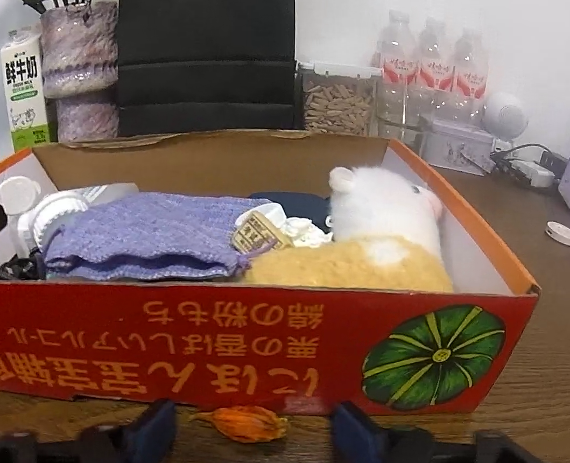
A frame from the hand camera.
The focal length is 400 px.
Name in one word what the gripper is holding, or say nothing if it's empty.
Nothing
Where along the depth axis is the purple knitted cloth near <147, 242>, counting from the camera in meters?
0.17
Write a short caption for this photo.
Red box of assorted items on a table
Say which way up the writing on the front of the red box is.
The writing on the front of the box is upside down.
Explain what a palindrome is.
A palindrome is a word or phrase that reads the same forwards and backwards.
